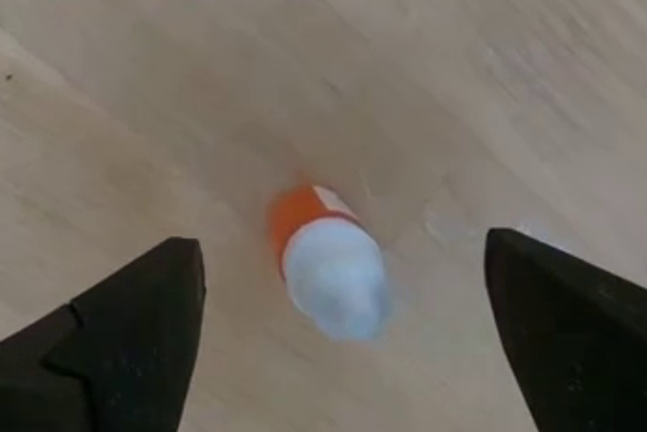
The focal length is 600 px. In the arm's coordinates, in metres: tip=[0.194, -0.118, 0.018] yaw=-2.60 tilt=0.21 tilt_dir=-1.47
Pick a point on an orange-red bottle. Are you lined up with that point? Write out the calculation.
Orange-red bottle: pixel (320, 257)
Spot straight below the gripper: (345, 249)
Offset right in the image ≈ -0.005 m
Offset up in the image ≈ 0.001 m
Image right, in the arm's axes = (cos(yaw), sin(yaw)) = (cos(-2.60), sin(-2.60)) = (-0.857, -0.516)
Image up, in the arm's axes = (-sin(yaw), cos(yaw)) = (0.516, -0.857)
Move = offset right × image right + offset up × image up = -0.005 × (-0.857, -0.516) + 0.001 × (0.516, -0.857) = (0.005, 0.002) m
New position = tip + move = (0.194, -0.118) + (0.005, 0.002) = (0.199, -0.116) m
Length of the move = √(0.005² + 0.002²) = 0.005 m
Lined up (within 0.02 m)? 0.005 < 0.02, so yes
